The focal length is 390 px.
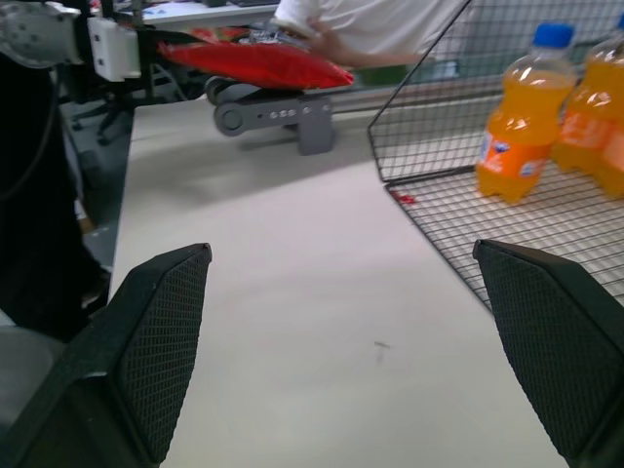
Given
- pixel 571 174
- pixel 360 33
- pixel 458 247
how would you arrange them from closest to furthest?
pixel 458 247 < pixel 571 174 < pixel 360 33

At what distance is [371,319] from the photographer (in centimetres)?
28.4

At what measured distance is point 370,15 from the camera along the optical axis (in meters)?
0.88

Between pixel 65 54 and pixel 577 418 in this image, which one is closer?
pixel 577 418

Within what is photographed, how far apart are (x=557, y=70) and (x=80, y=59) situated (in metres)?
0.45

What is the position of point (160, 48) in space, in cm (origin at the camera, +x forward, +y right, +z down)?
(36.9, -14.3, -17.9)

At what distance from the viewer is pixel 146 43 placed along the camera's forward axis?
36.1cm

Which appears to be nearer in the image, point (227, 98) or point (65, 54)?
point (65, 54)

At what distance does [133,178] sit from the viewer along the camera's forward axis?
45.0 centimetres

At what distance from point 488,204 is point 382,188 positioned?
0.11 meters

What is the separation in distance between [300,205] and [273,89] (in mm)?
158

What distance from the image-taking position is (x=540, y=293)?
3.00 inches

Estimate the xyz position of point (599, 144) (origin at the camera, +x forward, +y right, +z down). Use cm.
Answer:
(40.6, 31.0, -9.4)

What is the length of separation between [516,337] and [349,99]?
1.396 feet

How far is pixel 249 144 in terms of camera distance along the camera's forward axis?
1.692ft

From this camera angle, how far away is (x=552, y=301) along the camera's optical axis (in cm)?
7.3

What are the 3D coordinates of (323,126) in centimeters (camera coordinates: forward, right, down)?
(47.0, 1.8, -13.0)

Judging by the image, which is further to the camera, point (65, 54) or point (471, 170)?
point (471, 170)

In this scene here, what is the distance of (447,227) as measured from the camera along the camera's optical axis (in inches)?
14.55

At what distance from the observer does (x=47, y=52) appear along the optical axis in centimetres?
37.1

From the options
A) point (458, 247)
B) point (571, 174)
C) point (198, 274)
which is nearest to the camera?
point (198, 274)

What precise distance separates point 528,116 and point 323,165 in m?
0.22

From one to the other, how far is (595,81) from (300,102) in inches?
12.18
